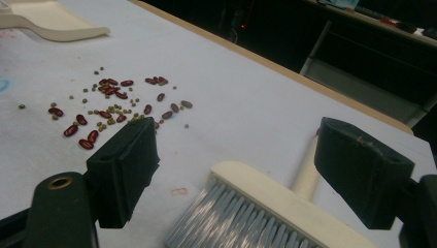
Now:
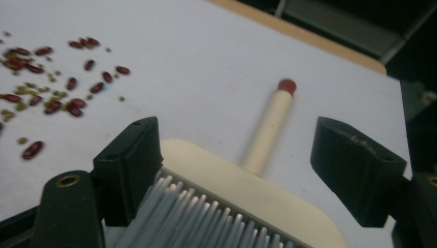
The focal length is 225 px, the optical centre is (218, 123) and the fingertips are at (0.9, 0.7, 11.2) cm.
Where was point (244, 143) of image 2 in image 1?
[291, 175]
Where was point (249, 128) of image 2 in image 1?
[294, 164]
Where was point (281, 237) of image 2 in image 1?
out of view
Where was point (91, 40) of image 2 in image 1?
[162, 79]
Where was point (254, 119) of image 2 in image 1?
[297, 158]
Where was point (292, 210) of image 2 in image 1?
[343, 233]
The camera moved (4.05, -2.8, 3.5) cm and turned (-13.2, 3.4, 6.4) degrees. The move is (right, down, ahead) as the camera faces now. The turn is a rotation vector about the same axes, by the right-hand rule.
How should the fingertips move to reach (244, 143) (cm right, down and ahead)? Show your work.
Match in image 1: (291, 175)
Lens distortion: small
Without the rotation = (291, 175) rotated by (13.2, -3.4, -6.4) degrees = (277, 115)
Disparity in x = 277 - 244 = 33 px
Pixels from centre = 277 - 218 = 59 px
Depth = (focal length * move right - pixels from centre * move ahead) / disparity = (225 * 4.05 - 59 * 3.5) / 33 = (911.25 - 206.5) / 33 = 704.75 / 33 = 21.4 cm
Right of the camera = (x - centre x) * depth / focal length = (244 - 218) * 21.4 / 225 = 2.5 cm
Down from the camera = (y - centre y) * depth / focal length = (143 - 123) * 21.4 / 225 = 1.9 cm
Offset = (right, down, depth) - fingertips = (2.5, 1.9, 21.4) - (0.9, 0.7, 11.2) = (1.6, 1.2, 10.2) cm
Between the fingers? no
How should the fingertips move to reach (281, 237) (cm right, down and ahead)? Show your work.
Match in image 1: out of view, so can't triangulate
Depth by eye: about 15.2 cm
Right of the camera = (x - centre x) * depth / focal length = (281 - 218) * 15.2 / 225 = 4.3 cm
Down from the camera = (y - centre y) * depth / focal length = (237 - 123) * 15.2 / 225 = 7.7 cm
Offset = (right, down, depth) - fingertips = (4.3, 7.7, 15.2) - (0.9, 0.7, 11.2) = (3.4, 7.0, 4.0) cm
Between the fingers? no
